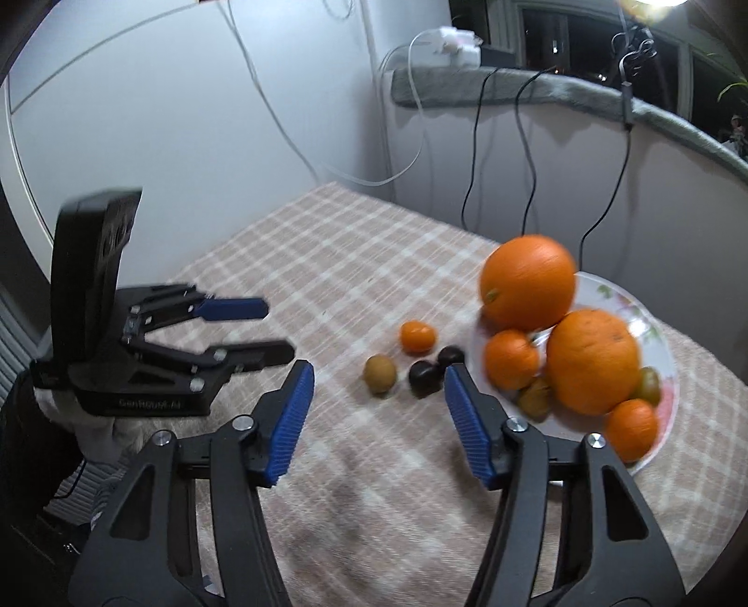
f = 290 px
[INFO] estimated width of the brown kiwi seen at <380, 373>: 2.4 centimeters
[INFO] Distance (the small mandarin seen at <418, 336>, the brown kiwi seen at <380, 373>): 4.4 centimeters
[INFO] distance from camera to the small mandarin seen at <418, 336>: 21.3 centimeters
